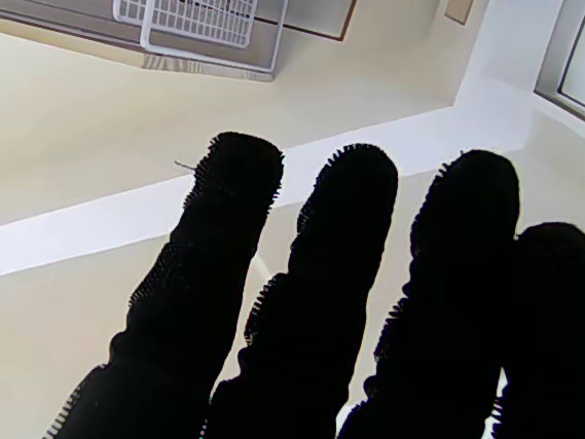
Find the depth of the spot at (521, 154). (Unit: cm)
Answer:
49.8 centimeters.
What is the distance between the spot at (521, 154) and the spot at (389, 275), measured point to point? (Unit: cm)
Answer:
15.0 centimeters.
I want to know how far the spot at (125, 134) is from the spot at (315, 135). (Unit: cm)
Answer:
19.0 centimeters.
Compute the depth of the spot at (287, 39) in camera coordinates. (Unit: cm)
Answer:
51.3 centimeters.
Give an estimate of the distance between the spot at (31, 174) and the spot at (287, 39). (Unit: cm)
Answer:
30.1 centimeters.
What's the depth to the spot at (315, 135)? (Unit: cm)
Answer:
51.3 centimeters.
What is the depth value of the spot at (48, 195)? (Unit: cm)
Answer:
56.8 centimeters.
